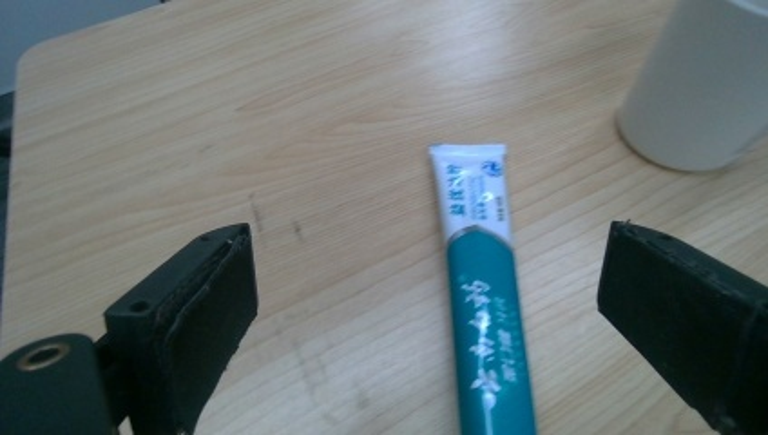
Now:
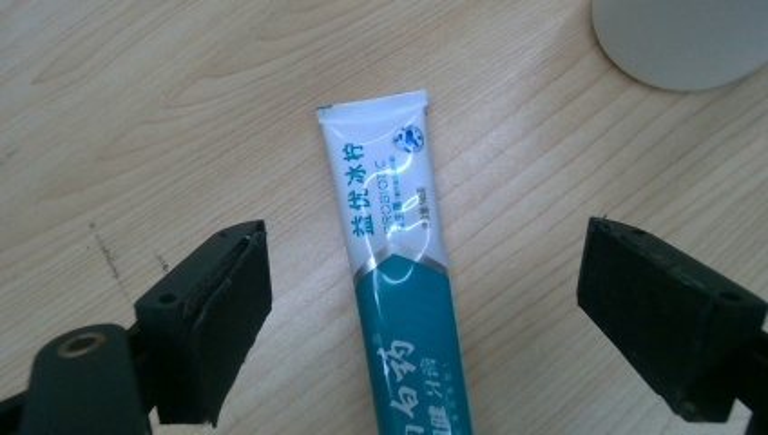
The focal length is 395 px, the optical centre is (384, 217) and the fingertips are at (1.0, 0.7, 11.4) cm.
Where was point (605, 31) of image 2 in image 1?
[627, 128]
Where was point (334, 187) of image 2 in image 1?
[436, 191]
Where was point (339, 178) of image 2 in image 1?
[442, 182]
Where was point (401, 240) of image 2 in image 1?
[483, 224]
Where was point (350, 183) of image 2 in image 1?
[450, 185]
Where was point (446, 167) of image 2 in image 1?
[513, 195]
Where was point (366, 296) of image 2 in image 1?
[456, 251]
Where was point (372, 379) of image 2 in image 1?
[454, 308]
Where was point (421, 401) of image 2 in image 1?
[493, 323]
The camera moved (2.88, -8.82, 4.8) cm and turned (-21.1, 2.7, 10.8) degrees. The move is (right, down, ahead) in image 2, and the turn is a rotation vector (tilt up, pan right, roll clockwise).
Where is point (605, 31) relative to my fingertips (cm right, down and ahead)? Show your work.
In image 1: (627, 128)
Lens distortion: small
Corrected for the turn = (627, 128) rotated by (21.1, -2.7, -10.8) degrees = (607, -95)
Parallax in y = -95 − 31 = -126 px
Pixels from centre = -95 − 217 = -312 px
Depth = (focal length × move down − pixels from centre × move ahead) ÷ parallax = (395 × (-8.82) − (-312) × 4.8) ÷ (-126) = (-3483.9 − (-1497.6)) ÷ (-126) = -1986.3 ÷ (-126) = 15.8 cm
Right of the camera ≈ 9.0 cm
Down from the camera ≈ -7.5 cm
Offset = (right, down, depth) − fingertips = (9.0, -7.5, 15.8) − (1.0, 0.7, 11.4) = (8.0, -8.2, 4.4) cm
Would the fingertips close on that exact spot? no
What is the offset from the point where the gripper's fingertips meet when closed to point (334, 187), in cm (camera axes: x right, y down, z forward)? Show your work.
In image 1: (436, 191)
Lens distortion: small
Corrected for the turn = (436, 191) rotated by (21.1, -2.7, -10.8) degrees = (400, 26)
Parallax in y = 26 − 187 = -161 px
Pixels from centre = 26 − 217 = -191 px
Depth = (focal length × move down − pixels from centre × move ahead) ÷ parallax = (395 × (-8.82) − (-191) × 4.8) ÷ (-161) = (-3483.9 − (-916.8)) ÷ (-161) = -2567.1 ÷ (-161) = 15.9 cm
Right of the camera = (x − centre x) × depth ÷ focal length = (334 − 384) × 15.9 ÷ 395 = -2.0 cm
Down from the camera = (y − centre y) × depth ÷ focal length = (187 − 217) × 15.9 ÷ 395 = -1.2 cm
Offset = (right, down, depth) − fingertips = (-2.0, -1.2, 15.9) − (1.0, 0.7, 11.4) = (-3.0, -1.9, 4.5) cm
Would the fingertips close on that exact spot? no
